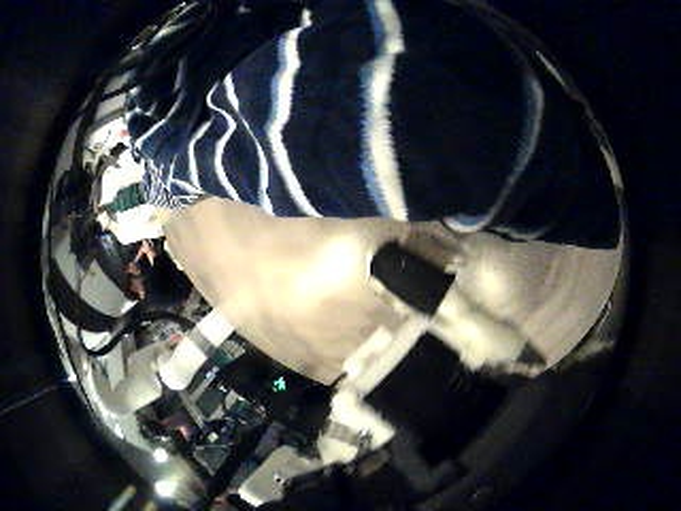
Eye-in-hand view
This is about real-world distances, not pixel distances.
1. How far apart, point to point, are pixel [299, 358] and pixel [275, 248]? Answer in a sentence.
The distance from pixel [299, 358] to pixel [275, 248] is 0.217m.
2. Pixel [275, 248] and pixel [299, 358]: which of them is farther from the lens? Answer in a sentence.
For pixel [275, 248] versus pixel [299, 358], the deeper object is pixel [299, 358].
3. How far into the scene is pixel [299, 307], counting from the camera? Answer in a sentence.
The camera is separated from pixel [299, 307] by 0.149m.
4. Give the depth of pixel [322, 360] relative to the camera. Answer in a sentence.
Pixel [322, 360] lies at roughly 0.201m from the camera.
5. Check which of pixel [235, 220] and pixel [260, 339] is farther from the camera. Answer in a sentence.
Of the pair pixel [235, 220] and pixel [260, 339], the one farther out is pixel [260, 339].
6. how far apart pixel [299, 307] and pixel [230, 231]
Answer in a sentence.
Taking depth into account, pixel [299, 307] and pixel [230, 231] are 0.100m apart.
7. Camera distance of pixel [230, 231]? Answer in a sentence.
The z-distance from the camera to pixel [230, 231] is 0.137m.
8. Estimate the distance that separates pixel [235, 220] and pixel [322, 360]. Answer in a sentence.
The direct distance between pixel [235, 220] and pixel [322, 360] works out to 0.211m.
